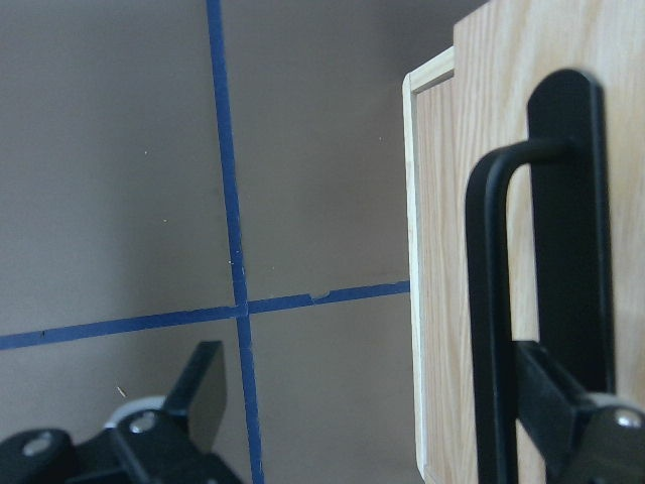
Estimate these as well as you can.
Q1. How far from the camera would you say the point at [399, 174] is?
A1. 38.0 centimetres

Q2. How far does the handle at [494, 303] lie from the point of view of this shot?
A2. 13.8 centimetres

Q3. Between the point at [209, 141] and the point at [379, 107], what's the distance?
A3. 13.4 centimetres

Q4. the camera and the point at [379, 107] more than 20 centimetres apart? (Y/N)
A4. Y

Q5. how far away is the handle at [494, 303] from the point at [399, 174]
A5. 25.3 centimetres

